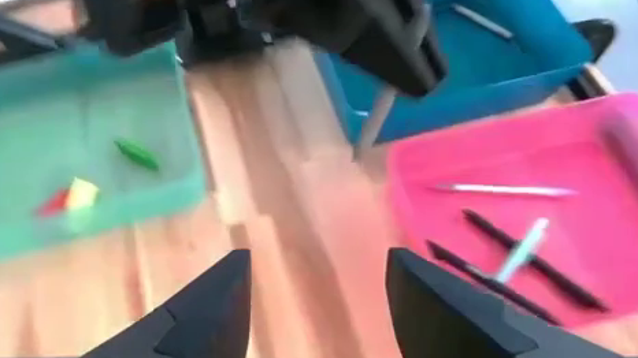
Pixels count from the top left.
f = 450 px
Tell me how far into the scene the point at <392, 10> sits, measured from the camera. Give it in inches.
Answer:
The point at <392, 10> sits about 6.8 in away.
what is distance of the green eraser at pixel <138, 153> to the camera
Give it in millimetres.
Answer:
About 446 mm.
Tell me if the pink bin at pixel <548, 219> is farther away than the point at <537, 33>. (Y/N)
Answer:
N
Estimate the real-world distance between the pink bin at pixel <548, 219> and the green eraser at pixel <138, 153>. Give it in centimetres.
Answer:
Around 41.3 cm, point to point.
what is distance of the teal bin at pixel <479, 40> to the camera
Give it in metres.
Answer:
It's about 0.555 m away.
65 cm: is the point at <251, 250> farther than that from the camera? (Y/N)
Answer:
N
